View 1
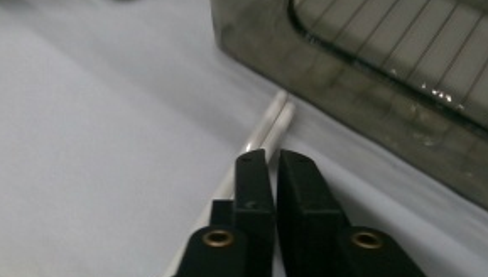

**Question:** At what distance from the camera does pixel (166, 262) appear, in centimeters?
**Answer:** 10.9 cm.

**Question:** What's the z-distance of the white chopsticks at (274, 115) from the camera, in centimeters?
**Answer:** 13.1 cm.

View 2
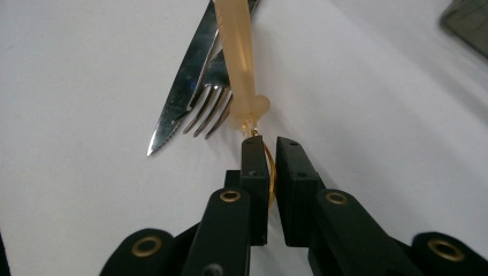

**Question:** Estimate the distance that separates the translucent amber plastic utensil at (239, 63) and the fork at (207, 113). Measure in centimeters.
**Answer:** 4.1 cm.

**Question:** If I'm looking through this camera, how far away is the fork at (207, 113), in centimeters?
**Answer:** 13.8 cm.

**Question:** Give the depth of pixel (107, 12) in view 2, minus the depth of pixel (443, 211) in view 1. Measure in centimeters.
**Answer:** 5.8 cm.

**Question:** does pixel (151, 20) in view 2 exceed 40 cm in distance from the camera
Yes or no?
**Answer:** No.

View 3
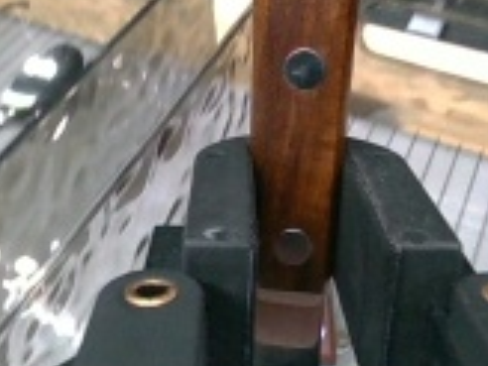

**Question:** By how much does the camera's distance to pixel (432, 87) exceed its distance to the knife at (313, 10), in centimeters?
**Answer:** 21.9 cm.

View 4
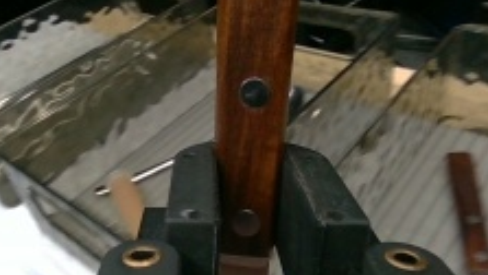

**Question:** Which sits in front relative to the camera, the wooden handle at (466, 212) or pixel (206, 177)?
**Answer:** Pixel (206, 177).

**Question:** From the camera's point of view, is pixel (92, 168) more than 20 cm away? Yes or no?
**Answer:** Yes.

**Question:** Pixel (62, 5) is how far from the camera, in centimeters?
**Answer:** 50.1 cm.

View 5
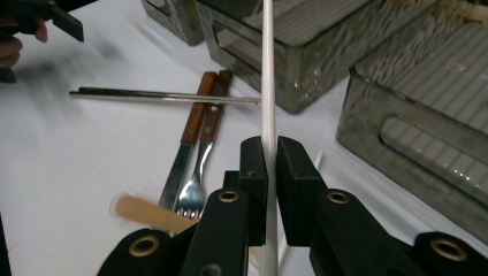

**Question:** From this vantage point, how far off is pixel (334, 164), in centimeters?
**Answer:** 20.7 cm.

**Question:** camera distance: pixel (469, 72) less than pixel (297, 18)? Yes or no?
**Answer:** Yes.

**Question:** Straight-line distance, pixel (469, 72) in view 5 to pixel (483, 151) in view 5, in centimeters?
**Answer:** 17.5 cm.

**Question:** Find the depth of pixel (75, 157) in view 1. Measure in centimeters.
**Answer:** 12.4 cm.

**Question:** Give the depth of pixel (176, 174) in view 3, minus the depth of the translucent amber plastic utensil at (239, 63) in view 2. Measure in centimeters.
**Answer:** 13.7 cm.

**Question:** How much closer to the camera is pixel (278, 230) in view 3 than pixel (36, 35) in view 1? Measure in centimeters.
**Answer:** 5.6 cm.

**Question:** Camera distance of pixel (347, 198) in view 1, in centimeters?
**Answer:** 11.8 cm.

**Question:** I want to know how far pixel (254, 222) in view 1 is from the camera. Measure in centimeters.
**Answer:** 7.1 cm.

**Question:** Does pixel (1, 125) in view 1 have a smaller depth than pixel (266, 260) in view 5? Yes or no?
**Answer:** No.

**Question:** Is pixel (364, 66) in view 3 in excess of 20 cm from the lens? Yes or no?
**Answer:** Yes.

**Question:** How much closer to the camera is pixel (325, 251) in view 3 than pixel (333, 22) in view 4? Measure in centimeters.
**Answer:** 29.7 cm.

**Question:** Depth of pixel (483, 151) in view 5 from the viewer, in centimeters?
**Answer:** 12.6 cm.

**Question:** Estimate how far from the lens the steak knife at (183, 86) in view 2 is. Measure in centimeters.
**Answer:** 14.3 cm.

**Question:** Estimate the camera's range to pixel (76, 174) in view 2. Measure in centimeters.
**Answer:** 13.1 cm.

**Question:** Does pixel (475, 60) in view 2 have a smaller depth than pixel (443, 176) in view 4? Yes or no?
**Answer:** Yes.

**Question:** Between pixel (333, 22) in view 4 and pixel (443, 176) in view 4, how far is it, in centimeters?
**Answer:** 14.5 cm.

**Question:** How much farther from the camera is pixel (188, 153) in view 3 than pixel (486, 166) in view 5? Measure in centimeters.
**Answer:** 11.7 cm.

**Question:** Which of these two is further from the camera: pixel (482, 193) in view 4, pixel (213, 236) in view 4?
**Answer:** Pixel (482, 193) in view 4.

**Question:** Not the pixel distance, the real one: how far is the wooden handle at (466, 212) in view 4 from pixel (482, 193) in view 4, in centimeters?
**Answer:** 2.9 cm.

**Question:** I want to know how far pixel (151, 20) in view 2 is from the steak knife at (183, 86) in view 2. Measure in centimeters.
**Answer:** 6.3 cm.

